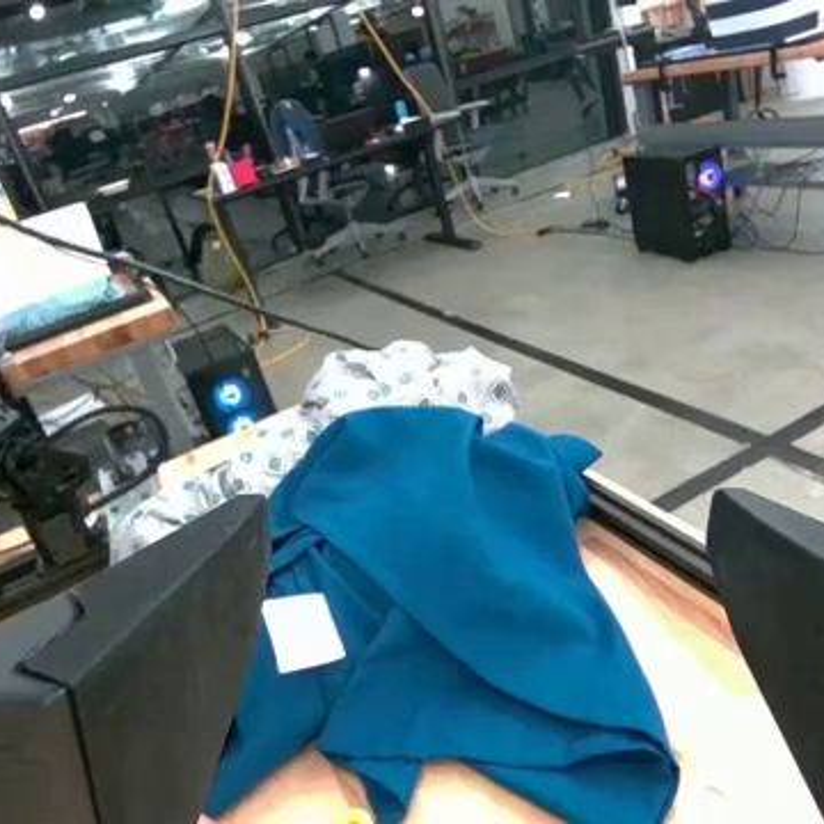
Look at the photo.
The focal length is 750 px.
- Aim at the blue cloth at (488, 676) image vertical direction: Down
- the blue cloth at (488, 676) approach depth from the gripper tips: 254 millimetres
